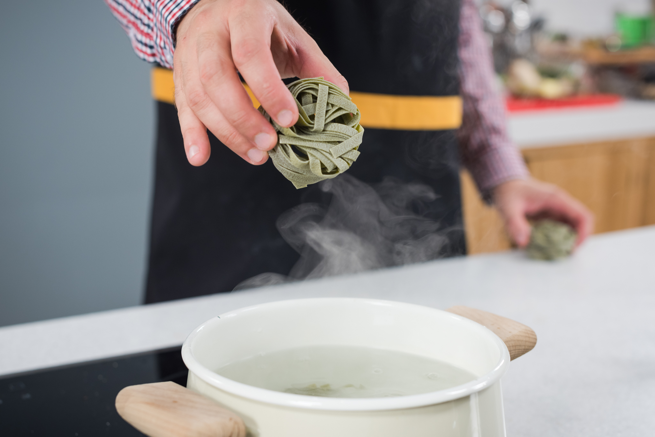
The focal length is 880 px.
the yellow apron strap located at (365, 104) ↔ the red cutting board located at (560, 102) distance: 1.23 m.
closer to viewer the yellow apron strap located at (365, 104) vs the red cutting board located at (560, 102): The yellow apron strap.
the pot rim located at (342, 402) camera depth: 0.48 m.
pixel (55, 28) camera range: 1.57 m.
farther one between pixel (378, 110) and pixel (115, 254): Pixel (115, 254).
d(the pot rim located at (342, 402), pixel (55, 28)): 1.28 m.
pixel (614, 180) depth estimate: 2.24 m.
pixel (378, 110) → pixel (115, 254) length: 0.86 m.
